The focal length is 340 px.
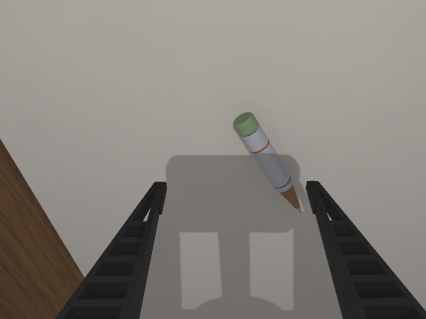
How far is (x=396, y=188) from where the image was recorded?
22.6 centimetres

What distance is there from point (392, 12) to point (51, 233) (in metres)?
1.630

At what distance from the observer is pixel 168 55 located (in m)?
0.183

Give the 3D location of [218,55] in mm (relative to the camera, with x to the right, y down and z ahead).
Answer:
(3, -56, 181)

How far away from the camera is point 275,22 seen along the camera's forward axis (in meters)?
0.168

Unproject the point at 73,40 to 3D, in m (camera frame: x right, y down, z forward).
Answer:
(-0.074, -0.063, 0.183)

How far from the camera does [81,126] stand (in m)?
0.215

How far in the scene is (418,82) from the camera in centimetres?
18.1

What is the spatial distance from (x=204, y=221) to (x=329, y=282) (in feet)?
0.418

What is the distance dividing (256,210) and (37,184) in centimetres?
15.7

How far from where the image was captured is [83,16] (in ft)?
0.572

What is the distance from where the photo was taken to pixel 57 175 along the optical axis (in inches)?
9.53

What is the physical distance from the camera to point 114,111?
20.7 centimetres

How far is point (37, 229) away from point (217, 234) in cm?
148.8

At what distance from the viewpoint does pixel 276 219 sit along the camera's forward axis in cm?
25.2

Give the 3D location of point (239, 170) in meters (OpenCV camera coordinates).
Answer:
(0.018, 0.008, 0.227)

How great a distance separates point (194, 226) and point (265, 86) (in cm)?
12.5
